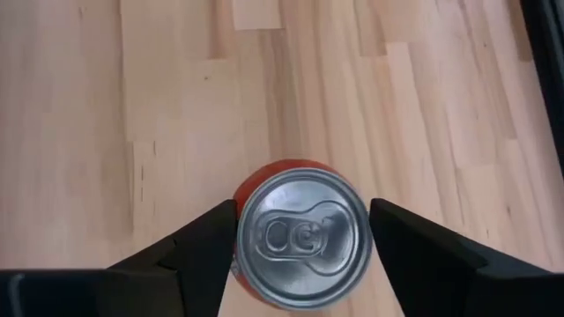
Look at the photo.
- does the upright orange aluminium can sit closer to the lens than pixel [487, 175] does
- yes
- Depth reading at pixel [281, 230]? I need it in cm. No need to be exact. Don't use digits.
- eleven centimetres
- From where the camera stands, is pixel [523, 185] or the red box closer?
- can't see any red box
